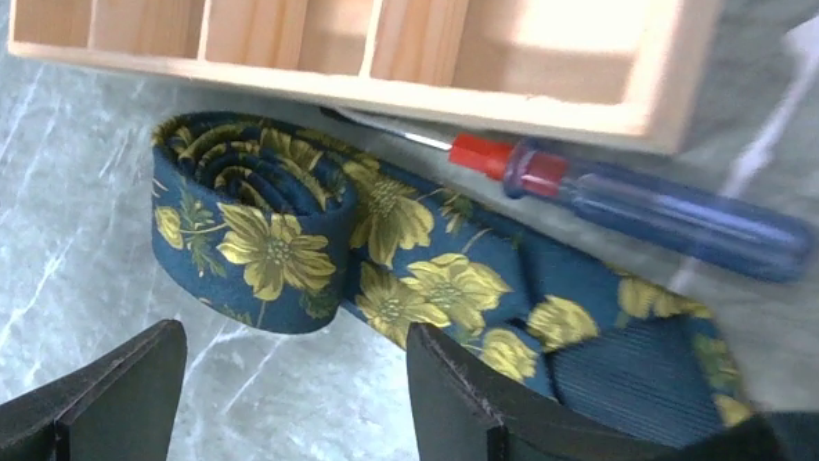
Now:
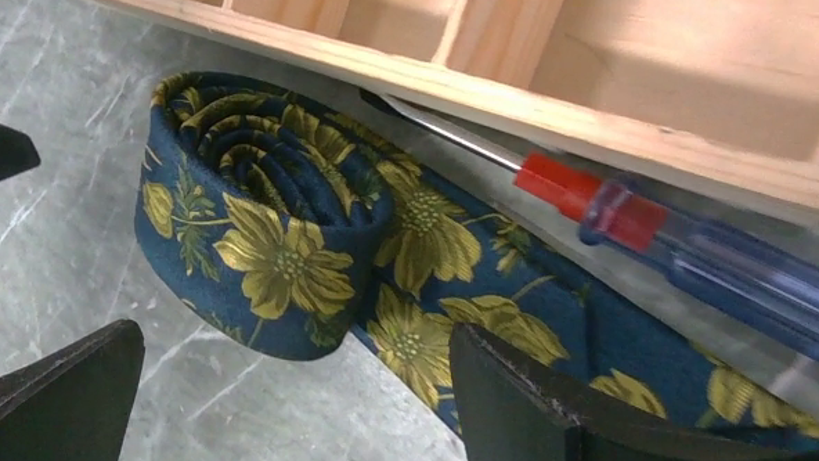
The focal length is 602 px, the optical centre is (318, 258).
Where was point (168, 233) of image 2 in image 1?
[179, 245]
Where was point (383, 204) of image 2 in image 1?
[349, 194]
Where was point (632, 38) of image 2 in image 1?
[520, 31]
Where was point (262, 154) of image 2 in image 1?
[248, 172]
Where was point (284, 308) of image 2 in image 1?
[280, 289]
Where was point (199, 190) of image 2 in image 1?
[199, 204]
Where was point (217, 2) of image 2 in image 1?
[193, 55]
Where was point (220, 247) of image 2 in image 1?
[222, 248]
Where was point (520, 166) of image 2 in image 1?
[451, 145]
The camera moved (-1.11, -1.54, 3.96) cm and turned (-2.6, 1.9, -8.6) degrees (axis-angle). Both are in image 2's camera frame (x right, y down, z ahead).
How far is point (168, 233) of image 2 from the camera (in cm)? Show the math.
Match in image 1: (179, 245)
Lens distortion: small
With the camera's turn undone = (179, 245) rotated by (2.6, -1.9, 8.6) degrees = (163, 195)
Shift in y = 195 − 233 = -38 px
Pixels from centre = 195 − 258 = -63 px
Depth = (focal length × move down − pixels from centre × move ahead) / shift = (602 × (-1.54) − (-63) × 3.96) / (-38) = (-927.08 − (-249.48)) / (-38) = -677.6 / (-38) = 17.8 cm
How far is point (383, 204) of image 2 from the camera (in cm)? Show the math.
Match in image 1: (349, 194)
Lens distortion: small
With the camera's turn undone = (349, 194) rotated by (2.6, -1.9, 8.6) degrees = (341, 170)
Shift in x = 341 − 383 = -42 px
Pixels from centre = 341 − 318 = 23 px
Depth = (focal length × move right − pixels from centre × move ahead) / shift = (602 × (-1.11) − 23 × 3.96) / (-42) = (-668.22 − 91.08) / (-42) = -759.3 / (-42) = 18.1 cm
